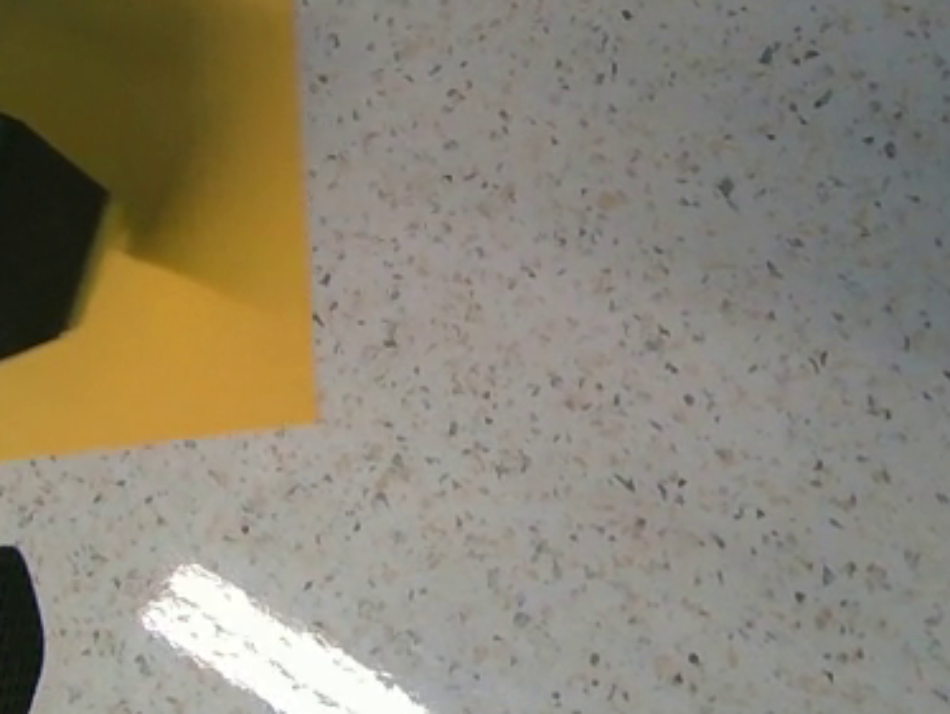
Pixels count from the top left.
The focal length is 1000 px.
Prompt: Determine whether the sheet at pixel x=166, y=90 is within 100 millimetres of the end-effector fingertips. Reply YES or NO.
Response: NO

